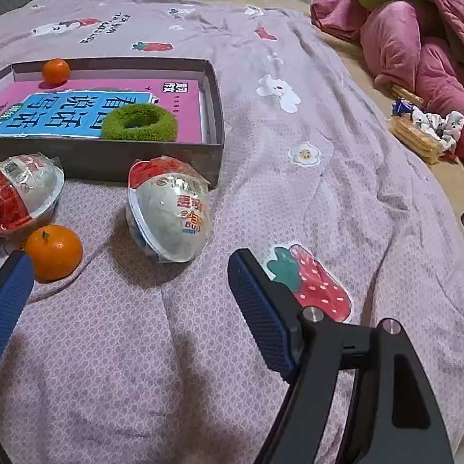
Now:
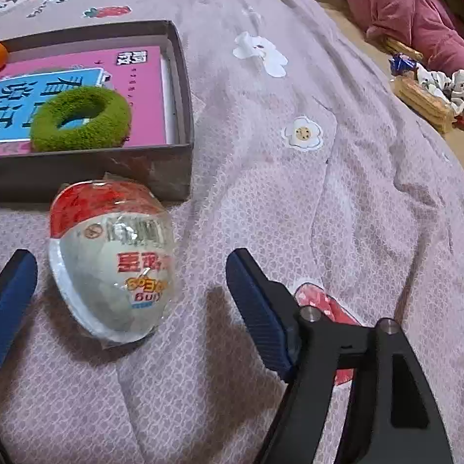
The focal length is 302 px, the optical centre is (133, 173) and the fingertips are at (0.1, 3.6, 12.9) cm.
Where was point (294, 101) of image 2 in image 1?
[301, 131]
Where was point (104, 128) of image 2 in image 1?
[161, 131]
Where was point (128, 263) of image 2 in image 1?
[183, 201]
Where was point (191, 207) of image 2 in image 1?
[218, 190]
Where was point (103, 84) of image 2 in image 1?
[154, 104]
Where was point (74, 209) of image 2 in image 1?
[147, 170]
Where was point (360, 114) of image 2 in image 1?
[354, 143]
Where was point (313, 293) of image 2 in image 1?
[303, 254]
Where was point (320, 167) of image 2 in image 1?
[315, 178]
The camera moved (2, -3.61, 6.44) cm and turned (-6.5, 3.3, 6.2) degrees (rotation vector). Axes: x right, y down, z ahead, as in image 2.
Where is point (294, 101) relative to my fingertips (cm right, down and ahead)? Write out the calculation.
Match in image 1: (301, 131)
Lens distortion: large, but it mostly cancels out here
Without the rotation = (301, 131) rotated by (6.5, -3.3, -6.2) degrees = (276, 80)
Shift in y = 80 - 101 = -21 px
Pixels from centre = 80 - 173 = -93 px
Depth = (focal length * move down - pixels from centre * move ahead) / shift = (302 * (-3.61) - (-93) * 6.44) / (-21) = (-1090.22 - (-598.92)) / (-21) = -491.3 / (-21) = 23.4 cm
Right of the camera: about 14.2 cm
Down from the camera: about -6.4 cm
Offset = (right, down, depth) - fingertips = (14.2, -6.4, 23.4) - (0.1, 3.6, 12.9) = (14.1, -10.0, 10.5) cm
Between the fingers? no
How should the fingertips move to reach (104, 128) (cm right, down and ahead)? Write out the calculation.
Match in image 1: (161, 131)
Lens distortion: small
Without the rotation = (161, 131) rotated by (6.5, -3.3, -6.2) degrees = (137, 94)
Shift in y = 94 - 128 = -34 px
Pixels from centre = 94 - 173 = -79 px
Depth = (focal length * move down - pixels from centre * move ahead) / shift = (302 * (-3.61) - (-79) * 6.44) / (-34) = (-1090.22 - (-508.76)) / (-34) = -581.46 / (-34) = 17.1 cm
Right of the camera = (x - centre x) * depth / focal length = (104 - 133) * 17.1 / 302 = -1.6 cm
Down from the camera = (y - centre y) * depth / focal length = (128 - 173) * 17.1 / 302 = -2.5 cm
Offset = (right, down, depth) - fingertips = (-1.6, -2.5, 17.1) - (0.1, 3.6, 12.9) = (-1.7, -6.1, 4.2) cm
Between the fingers? no
